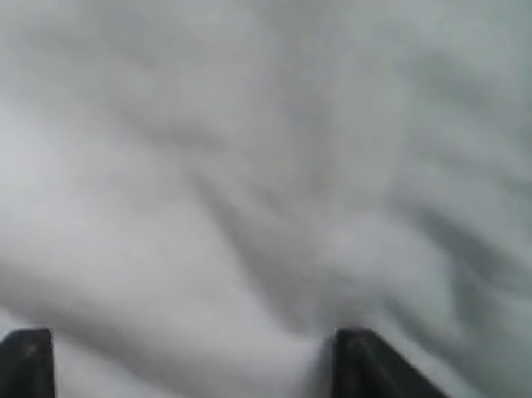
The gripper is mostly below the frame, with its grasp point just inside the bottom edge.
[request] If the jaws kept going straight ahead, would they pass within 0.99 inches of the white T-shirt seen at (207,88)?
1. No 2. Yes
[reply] 1.
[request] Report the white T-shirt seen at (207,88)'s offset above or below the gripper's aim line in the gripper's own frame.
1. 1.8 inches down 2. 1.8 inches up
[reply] 2.
